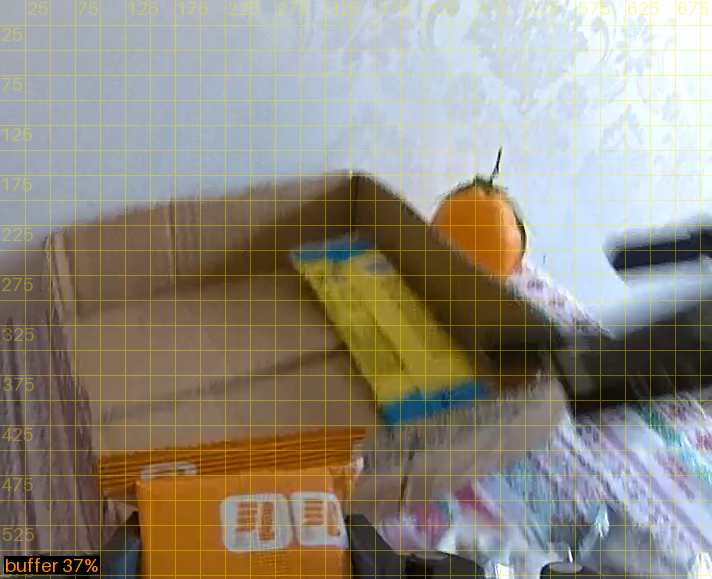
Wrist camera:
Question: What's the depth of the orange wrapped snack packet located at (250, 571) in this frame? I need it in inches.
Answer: That's 4.4 in.

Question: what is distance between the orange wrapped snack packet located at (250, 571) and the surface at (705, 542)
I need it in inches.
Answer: approx 12.2 in

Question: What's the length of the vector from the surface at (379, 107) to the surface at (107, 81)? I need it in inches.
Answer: Approximately 8.6 in.

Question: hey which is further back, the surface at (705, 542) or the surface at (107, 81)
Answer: I'd go with the surface at (107, 81).

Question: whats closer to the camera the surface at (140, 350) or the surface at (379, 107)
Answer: Going with the surface at (140, 350).

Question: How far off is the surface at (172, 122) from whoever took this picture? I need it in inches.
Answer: Roughly 16.3 in.

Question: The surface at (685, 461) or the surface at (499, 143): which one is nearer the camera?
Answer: The surface at (685, 461) is closest.

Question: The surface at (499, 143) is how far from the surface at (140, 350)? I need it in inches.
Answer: 15.2 in

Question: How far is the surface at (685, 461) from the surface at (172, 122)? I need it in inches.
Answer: Best guess: 16.4 in.

